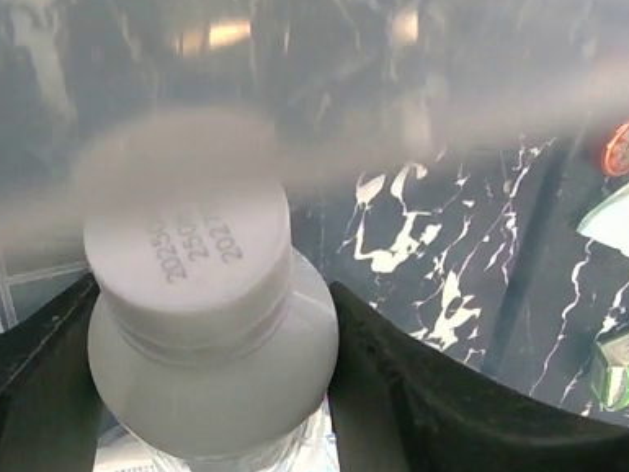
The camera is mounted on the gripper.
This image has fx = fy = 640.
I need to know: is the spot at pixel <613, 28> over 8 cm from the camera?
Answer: Yes
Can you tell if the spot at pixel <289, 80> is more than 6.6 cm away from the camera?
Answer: Yes
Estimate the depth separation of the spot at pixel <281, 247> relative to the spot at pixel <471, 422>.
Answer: Seen from the camera, the spot at pixel <281, 247> lies further off than the spot at pixel <471, 422> by about 2.2 cm.
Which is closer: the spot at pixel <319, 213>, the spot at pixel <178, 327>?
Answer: Depth-wise, of the spot at pixel <319, 213> and the spot at pixel <178, 327>, the nearer is the spot at pixel <178, 327>.
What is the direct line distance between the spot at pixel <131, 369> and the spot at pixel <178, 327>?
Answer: Going straight from the spot at pixel <131, 369> to the spot at pixel <178, 327> covers 2.3 cm.
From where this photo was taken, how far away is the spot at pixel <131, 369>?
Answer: The spot at pixel <131, 369> is at a depth of 10.8 cm.
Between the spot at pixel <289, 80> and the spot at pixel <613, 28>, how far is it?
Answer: distance from the spot at pixel <613, 28> to the spot at pixel <289, 80> is roughly 10.5 cm
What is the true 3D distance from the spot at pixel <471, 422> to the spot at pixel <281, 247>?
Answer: The vector from the spot at pixel <471, 422> to the spot at pixel <281, 247> has a length of 3.5 cm.
